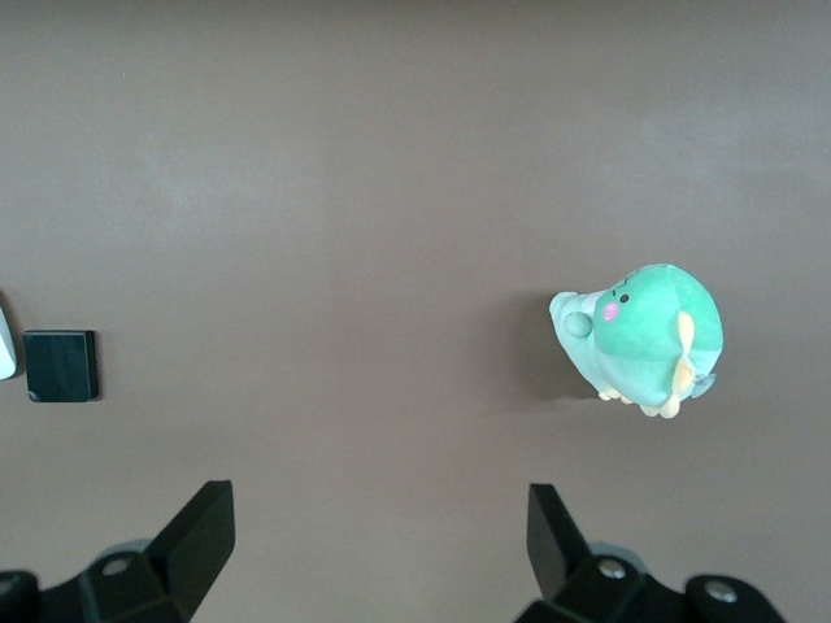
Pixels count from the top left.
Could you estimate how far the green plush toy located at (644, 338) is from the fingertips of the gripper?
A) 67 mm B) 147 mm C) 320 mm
C)
